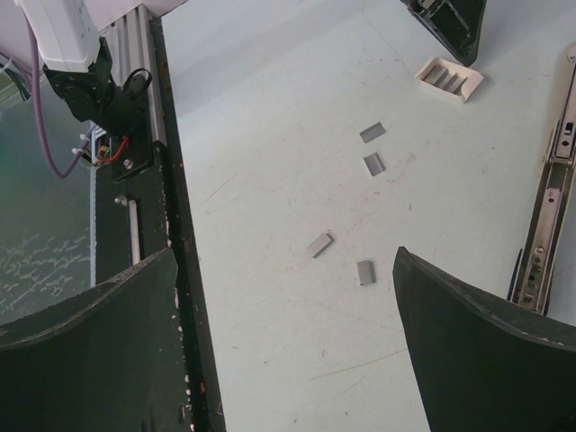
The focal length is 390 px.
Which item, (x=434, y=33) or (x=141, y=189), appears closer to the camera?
(x=434, y=33)

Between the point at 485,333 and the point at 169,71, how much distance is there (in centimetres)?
65.8

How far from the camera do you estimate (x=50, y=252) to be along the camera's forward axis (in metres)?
0.566

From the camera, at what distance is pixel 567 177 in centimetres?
31.6

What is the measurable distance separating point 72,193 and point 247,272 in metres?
0.353

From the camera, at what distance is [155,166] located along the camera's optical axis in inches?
21.61

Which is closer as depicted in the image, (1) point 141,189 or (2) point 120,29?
(1) point 141,189

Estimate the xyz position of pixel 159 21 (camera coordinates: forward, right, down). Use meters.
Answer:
(0.718, -0.239, -0.363)

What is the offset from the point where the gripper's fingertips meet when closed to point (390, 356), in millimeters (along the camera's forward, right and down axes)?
(189, 91, 106)

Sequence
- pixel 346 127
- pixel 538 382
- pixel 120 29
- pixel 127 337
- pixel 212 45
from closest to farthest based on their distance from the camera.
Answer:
pixel 538 382
pixel 127 337
pixel 346 127
pixel 212 45
pixel 120 29

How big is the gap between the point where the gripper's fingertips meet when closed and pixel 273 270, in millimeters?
271

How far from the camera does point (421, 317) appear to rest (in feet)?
0.390

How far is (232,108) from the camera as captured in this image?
54.1cm

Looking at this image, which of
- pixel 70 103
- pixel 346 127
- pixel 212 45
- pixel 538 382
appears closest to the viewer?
pixel 538 382

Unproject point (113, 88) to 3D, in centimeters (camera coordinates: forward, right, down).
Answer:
(54.0, -24.4, -17.8)

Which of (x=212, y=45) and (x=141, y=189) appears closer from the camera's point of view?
(x=141, y=189)

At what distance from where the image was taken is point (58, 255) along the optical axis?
0.556m

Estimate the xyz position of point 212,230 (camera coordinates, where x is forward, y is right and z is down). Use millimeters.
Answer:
(470, -91, 18)

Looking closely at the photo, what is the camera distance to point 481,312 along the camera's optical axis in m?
0.087

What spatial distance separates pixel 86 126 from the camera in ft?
2.165

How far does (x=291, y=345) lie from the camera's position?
37.7 centimetres

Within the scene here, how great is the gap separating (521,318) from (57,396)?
9.6 centimetres

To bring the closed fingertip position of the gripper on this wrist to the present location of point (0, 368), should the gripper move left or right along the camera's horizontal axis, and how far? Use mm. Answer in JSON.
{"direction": "left", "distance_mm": 41}

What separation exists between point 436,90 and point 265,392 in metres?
0.360

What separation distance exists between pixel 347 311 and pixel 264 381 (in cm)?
10.5

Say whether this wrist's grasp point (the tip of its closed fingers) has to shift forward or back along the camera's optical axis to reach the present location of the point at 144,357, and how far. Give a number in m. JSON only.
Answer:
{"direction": "back", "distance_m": 0.034}

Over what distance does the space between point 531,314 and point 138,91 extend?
0.643 meters
